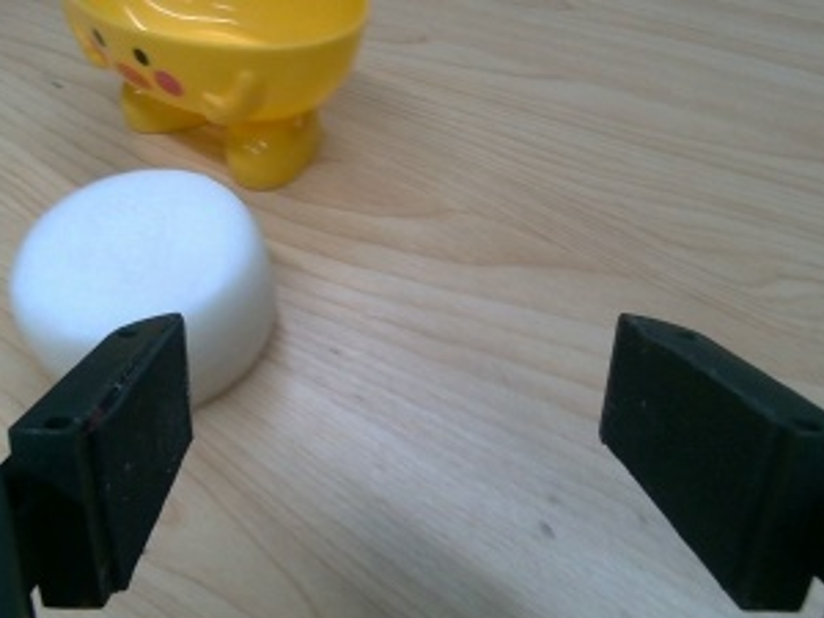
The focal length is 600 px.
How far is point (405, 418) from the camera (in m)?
0.156
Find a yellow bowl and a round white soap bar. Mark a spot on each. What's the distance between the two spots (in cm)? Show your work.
Yellow bowl: pixel (237, 64), depth ≈ 17.2 cm
Round white soap bar: pixel (144, 248), depth ≈ 14.7 cm
Offset across the image ≈ 6.0 cm
Depth offset = 17.2 − 14.7 = 2.5 cm
Distance = √(offset across the image² + depth offset²) = √(6.0² + 2.5²) = 6.5 cm
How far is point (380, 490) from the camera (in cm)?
14.5
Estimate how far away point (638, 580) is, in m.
0.130
